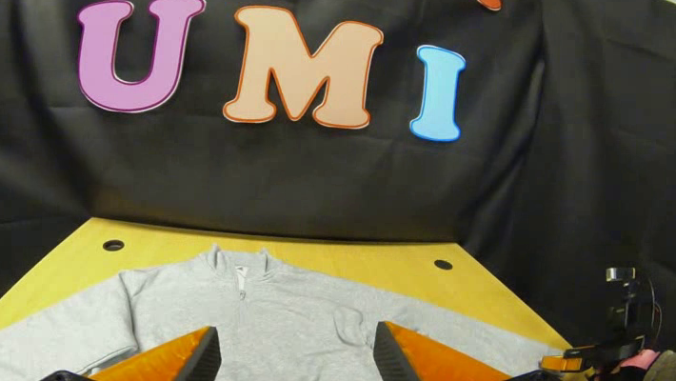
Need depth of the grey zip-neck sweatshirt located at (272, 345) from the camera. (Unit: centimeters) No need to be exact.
Approx. 38 centimeters
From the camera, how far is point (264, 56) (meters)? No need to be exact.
Approx. 0.56 meters
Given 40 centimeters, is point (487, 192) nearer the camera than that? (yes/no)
No
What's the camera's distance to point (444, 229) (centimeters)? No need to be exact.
Approx. 86 centimeters
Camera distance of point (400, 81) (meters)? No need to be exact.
Approx. 0.67 meters
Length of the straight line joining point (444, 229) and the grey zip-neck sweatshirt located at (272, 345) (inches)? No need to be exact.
Approx. 25 inches
